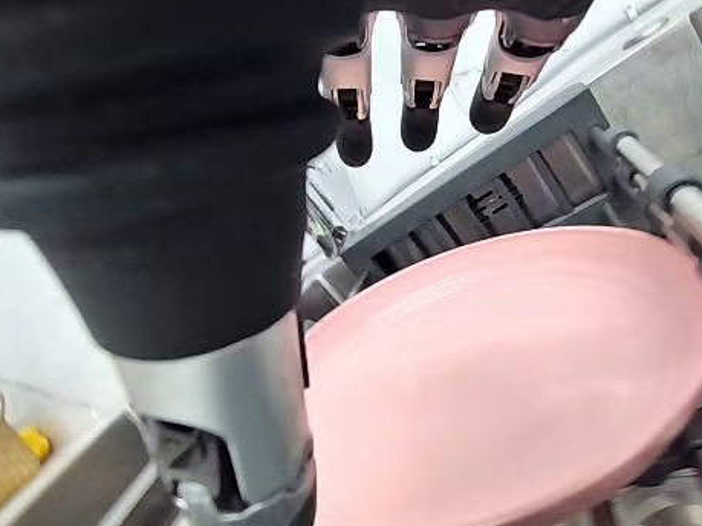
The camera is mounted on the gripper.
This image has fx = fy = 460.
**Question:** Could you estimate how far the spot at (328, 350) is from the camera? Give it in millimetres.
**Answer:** Around 279 mm.

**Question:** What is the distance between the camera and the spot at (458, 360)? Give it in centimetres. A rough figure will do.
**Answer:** Around 23 cm.

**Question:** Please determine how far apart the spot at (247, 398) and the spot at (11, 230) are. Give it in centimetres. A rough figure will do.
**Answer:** Around 3 cm.

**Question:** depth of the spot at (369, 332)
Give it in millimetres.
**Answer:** Around 280 mm.

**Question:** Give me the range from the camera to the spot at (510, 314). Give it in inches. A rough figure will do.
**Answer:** Around 9 in.

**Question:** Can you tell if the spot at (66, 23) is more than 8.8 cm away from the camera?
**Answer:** No.

